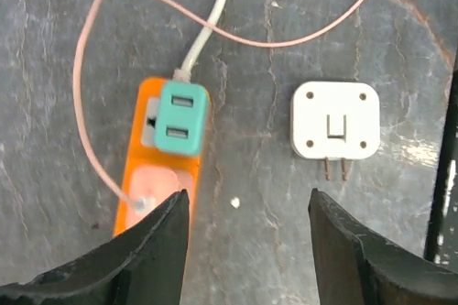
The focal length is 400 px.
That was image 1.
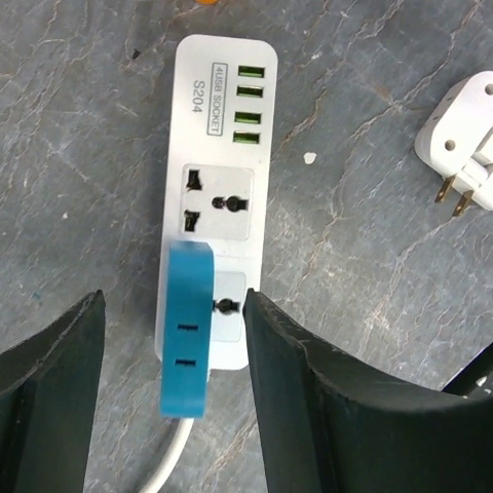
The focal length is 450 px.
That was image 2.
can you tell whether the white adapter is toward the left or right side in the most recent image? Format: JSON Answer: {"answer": "right"}
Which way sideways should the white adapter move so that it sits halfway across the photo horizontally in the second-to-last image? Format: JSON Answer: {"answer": "left"}
